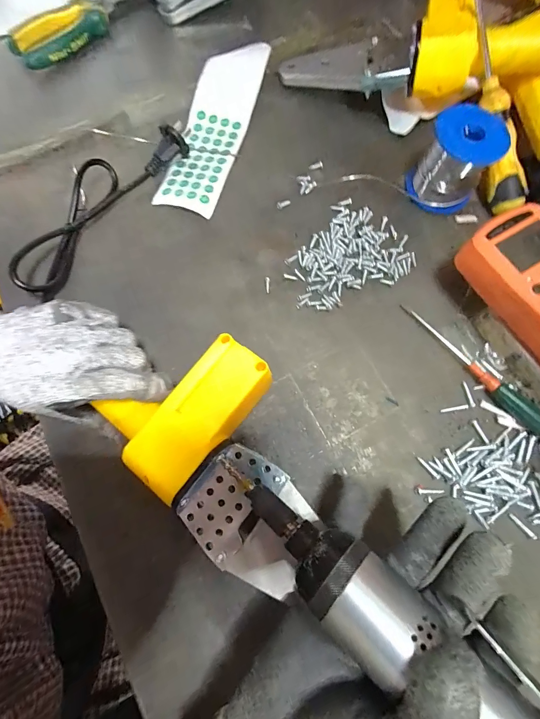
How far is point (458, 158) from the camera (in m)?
0.280
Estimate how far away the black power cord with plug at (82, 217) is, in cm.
31.2
